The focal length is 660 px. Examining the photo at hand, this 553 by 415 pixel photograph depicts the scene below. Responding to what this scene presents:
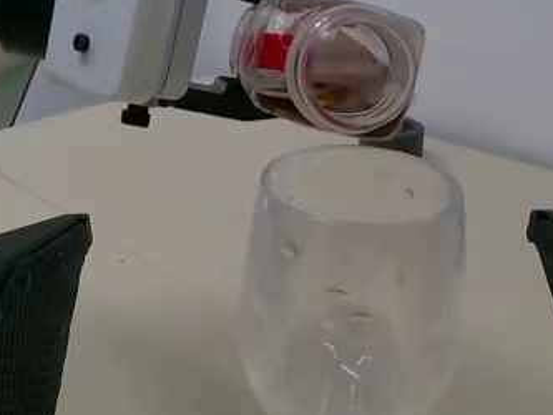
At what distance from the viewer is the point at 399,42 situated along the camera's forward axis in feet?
0.67

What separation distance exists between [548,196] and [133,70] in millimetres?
490

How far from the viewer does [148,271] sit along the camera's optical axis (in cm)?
45.7

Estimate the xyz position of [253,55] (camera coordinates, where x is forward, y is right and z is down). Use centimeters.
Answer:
(22.0, -0.8, -5.2)

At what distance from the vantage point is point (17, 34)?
0.23 m

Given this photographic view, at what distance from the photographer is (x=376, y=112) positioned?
0.695 ft

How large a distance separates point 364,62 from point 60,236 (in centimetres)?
14.2

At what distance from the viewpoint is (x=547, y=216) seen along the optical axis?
0.10 m

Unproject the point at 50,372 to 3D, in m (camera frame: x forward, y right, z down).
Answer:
(0.083, -0.029, 0.021)

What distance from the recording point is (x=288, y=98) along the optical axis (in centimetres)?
21.9

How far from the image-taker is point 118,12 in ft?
0.59

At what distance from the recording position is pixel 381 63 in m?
0.21

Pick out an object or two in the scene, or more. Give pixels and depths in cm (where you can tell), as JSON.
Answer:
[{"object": "bottle", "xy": [327, 75], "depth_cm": 21.0}, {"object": "wine glass", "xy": [349, 306]}]

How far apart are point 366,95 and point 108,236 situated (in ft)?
1.09
